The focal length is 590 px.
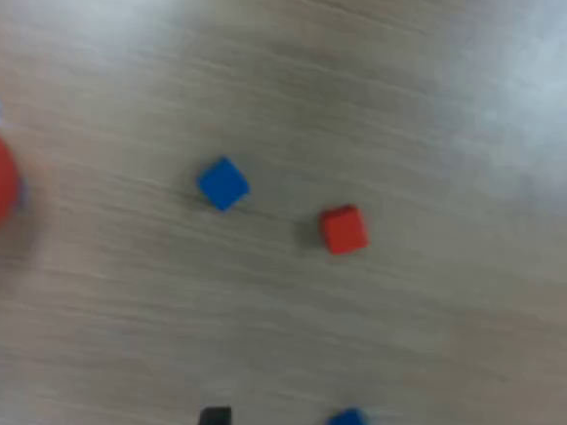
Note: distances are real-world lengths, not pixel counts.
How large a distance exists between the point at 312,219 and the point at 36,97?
198mm

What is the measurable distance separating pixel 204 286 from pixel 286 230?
0.07 metres

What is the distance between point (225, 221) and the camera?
411 millimetres

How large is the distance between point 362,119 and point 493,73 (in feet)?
0.31

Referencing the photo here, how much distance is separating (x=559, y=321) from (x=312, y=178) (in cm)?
22.2

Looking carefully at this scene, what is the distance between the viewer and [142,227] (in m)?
0.40

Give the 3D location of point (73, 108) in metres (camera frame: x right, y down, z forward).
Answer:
(-0.135, -0.067, 0.386)

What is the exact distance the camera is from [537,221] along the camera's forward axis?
442mm

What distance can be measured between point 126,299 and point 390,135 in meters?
0.22

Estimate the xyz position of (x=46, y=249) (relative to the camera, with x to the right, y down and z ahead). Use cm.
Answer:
(-15.8, 2.4, 39.9)

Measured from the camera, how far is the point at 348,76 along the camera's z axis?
0.40 m

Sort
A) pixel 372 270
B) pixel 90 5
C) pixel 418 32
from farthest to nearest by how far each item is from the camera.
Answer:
pixel 372 270, pixel 418 32, pixel 90 5

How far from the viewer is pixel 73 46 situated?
37.9 cm

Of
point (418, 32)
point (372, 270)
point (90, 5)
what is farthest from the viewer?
point (372, 270)

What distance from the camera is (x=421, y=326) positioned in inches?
17.52

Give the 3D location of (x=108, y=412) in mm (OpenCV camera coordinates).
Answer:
(-124, 143, 424)

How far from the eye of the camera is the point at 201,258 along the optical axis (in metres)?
0.41

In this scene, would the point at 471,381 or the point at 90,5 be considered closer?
the point at 90,5

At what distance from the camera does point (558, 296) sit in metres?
0.46

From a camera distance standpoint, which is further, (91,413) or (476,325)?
(476,325)

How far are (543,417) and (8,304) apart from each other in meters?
0.41

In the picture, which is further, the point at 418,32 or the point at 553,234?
the point at 553,234

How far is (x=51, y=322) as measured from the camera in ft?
1.34
